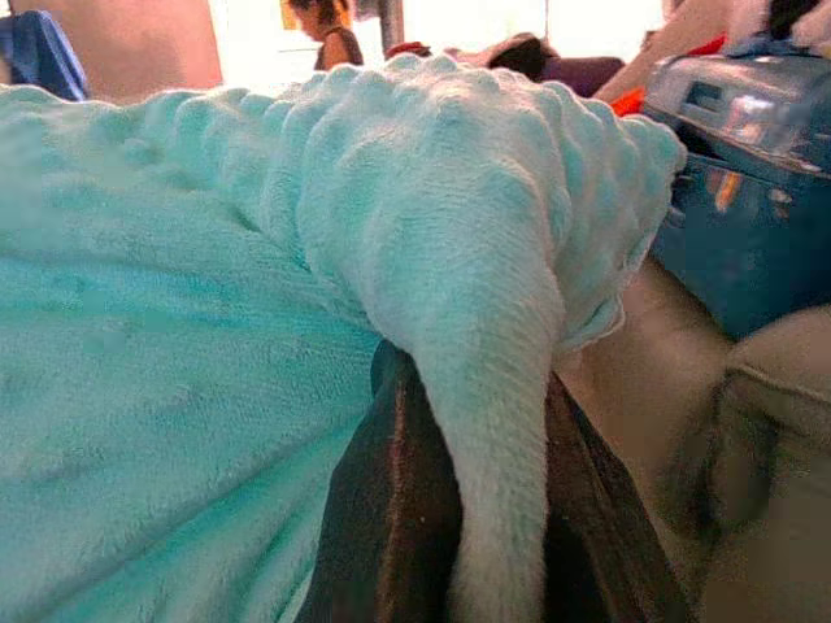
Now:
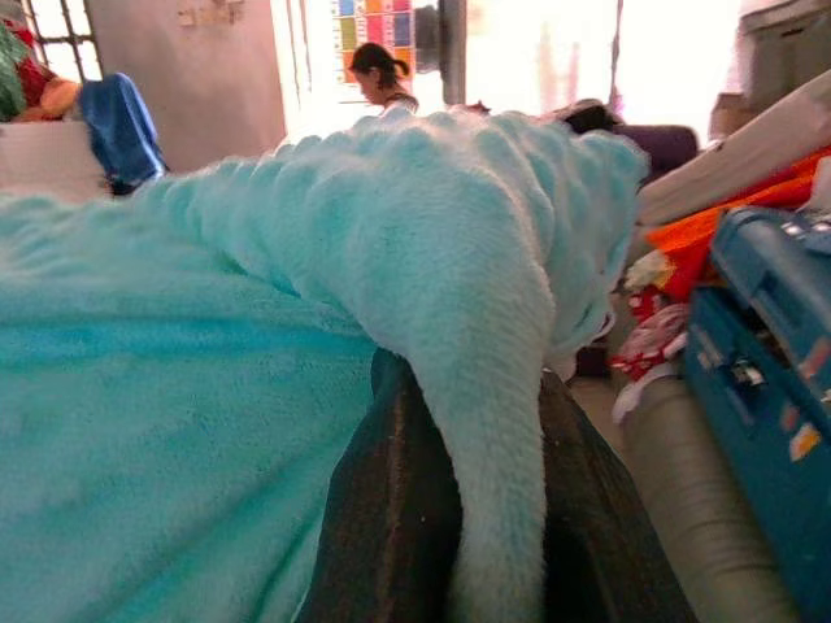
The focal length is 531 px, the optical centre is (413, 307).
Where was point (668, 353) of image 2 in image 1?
hidden
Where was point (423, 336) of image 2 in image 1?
moved
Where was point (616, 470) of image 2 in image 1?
on the gripper
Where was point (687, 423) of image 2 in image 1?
hidden
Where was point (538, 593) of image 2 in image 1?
on the gripper
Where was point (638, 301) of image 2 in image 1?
hidden
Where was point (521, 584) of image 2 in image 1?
on the gripper
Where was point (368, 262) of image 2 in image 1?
moved
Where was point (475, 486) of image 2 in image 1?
moved
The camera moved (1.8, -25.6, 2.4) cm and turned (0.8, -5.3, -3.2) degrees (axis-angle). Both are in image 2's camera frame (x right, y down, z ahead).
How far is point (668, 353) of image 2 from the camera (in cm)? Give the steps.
Match in image 1: hidden, so can't triangulate
Estimated depth ≈ 106.7 cm
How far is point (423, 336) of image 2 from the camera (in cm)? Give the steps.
Match in image 1: it moved, so can't triangulate
Estimated depth ≈ 6.5 cm
